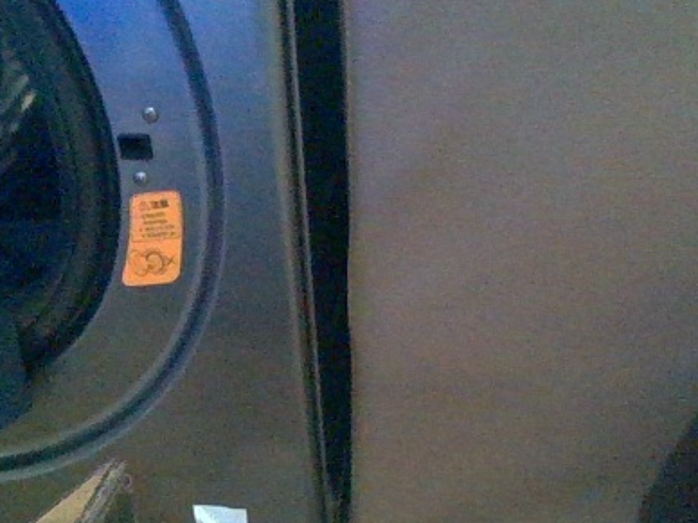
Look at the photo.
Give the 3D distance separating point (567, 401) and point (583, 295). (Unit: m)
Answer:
0.086 meters
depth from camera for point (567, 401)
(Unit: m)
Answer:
0.486 meters
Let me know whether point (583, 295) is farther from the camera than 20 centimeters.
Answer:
Yes
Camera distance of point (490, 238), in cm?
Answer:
43.4 centimeters
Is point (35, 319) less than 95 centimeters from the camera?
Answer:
Yes
